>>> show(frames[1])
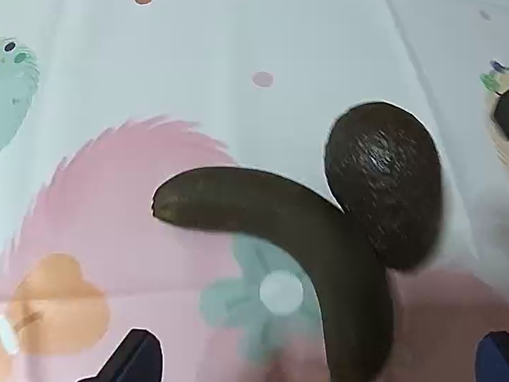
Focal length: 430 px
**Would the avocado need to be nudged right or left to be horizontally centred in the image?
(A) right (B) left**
B

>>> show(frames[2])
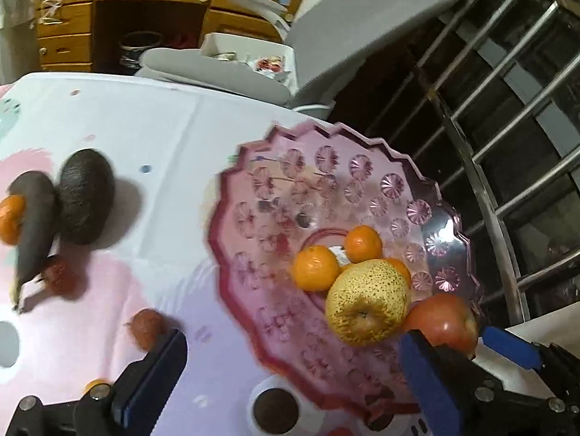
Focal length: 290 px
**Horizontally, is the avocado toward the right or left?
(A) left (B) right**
A

